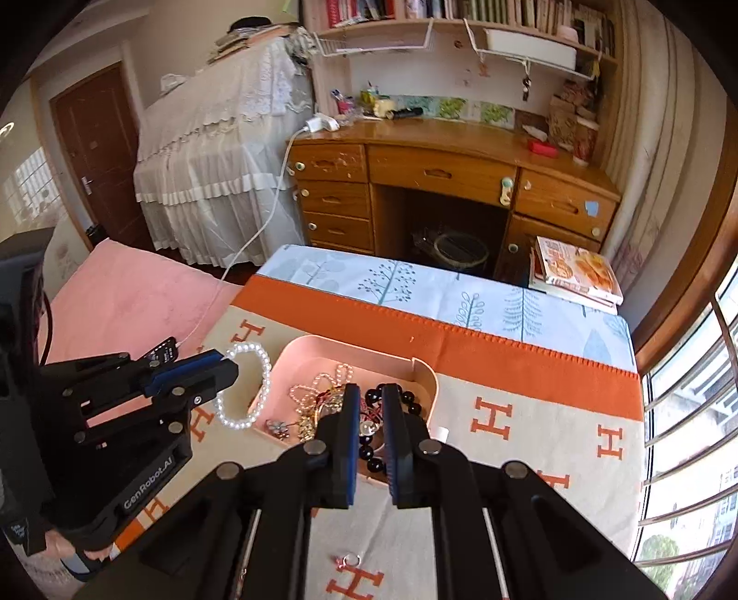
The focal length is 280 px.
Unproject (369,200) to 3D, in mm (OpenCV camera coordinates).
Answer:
(-3, -435, 978)

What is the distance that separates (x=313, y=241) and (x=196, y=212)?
2.351 ft

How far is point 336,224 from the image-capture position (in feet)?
3.712

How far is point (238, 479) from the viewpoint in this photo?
6.3 cm

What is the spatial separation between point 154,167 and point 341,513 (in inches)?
78.60

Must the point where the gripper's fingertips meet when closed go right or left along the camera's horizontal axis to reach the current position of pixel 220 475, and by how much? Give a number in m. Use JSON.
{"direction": "left", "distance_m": 0.043}

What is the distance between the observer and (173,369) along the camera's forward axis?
13.2 centimetres

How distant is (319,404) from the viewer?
0.944 ft

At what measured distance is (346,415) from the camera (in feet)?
0.320

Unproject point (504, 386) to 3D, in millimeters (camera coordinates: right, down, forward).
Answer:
(160, 81, 304)

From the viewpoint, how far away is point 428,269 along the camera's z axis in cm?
44.8

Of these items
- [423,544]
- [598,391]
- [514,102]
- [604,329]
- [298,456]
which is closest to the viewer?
[298,456]

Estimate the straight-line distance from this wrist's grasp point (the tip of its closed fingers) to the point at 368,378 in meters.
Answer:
0.203

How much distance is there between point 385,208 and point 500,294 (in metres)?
0.801

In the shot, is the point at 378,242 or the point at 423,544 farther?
the point at 378,242

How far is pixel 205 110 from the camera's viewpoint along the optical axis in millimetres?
921

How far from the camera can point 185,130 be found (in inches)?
39.69

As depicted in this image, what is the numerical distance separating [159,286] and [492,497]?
0.963m

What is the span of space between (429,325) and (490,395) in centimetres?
12.3

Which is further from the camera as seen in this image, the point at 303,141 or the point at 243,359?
the point at 303,141

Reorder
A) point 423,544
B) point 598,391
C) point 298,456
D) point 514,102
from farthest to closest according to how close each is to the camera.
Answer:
point 514,102 → point 598,391 → point 423,544 → point 298,456

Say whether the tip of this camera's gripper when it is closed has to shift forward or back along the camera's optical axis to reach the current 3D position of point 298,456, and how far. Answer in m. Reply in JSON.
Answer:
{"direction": "back", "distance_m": 0.055}

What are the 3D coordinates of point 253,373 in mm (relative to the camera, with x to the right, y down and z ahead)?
(-154, 73, 348)

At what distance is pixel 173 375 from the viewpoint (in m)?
0.130

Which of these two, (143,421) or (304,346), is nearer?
(143,421)

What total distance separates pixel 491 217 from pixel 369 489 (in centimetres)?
101.1

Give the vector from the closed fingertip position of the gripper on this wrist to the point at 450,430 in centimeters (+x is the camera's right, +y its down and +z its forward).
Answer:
(8.6, 8.5, 15.0)
